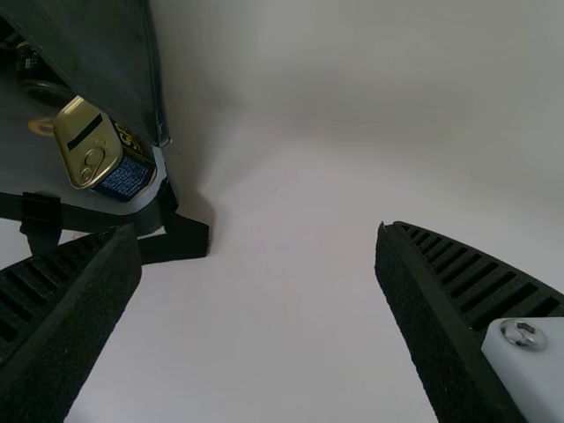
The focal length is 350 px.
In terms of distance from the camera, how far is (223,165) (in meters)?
0.304

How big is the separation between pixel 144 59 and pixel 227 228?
0.150 m

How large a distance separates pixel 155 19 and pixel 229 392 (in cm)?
37.1

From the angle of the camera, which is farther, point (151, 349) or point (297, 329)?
point (151, 349)

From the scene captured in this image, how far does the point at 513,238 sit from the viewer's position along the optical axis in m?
0.215

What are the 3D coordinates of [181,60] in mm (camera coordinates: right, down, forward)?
(-101, -150, 343)

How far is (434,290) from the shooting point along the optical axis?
8.0cm

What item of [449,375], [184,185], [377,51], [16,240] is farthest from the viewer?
[16,240]

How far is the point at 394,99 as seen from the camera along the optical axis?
0.258m

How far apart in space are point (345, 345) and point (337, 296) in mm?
34

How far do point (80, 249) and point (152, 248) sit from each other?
0.228 m

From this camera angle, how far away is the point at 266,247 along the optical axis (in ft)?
0.907

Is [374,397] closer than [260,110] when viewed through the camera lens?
Yes

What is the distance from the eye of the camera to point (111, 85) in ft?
0.705

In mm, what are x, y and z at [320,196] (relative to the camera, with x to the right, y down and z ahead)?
(29, -11, 267)

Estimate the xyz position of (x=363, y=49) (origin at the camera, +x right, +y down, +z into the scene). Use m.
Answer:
(0.064, -0.128, 0.274)

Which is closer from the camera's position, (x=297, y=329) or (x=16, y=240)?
(x=297, y=329)

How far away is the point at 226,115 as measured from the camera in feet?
1.024

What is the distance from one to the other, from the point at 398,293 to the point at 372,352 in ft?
0.524

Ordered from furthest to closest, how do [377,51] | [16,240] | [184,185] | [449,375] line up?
[16,240], [184,185], [377,51], [449,375]

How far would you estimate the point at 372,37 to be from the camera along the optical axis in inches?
10.73

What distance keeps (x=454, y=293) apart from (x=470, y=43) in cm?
23.4

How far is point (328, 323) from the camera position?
24.9cm
